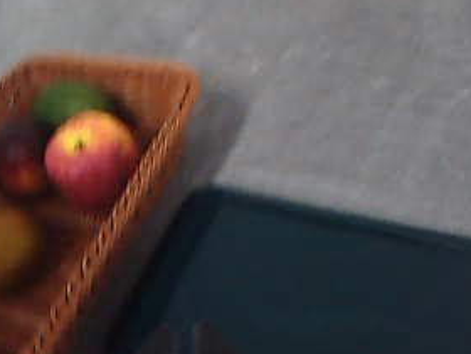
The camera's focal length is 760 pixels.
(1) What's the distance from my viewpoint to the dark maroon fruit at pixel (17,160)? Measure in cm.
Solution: approx. 59 centimetres
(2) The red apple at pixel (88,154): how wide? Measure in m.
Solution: approx. 0.07 metres
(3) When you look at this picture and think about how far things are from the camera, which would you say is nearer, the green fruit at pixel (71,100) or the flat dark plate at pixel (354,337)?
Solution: the flat dark plate
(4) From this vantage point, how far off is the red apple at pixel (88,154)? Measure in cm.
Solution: approx. 55 centimetres
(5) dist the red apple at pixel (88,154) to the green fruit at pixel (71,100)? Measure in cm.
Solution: approx. 8 centimetres
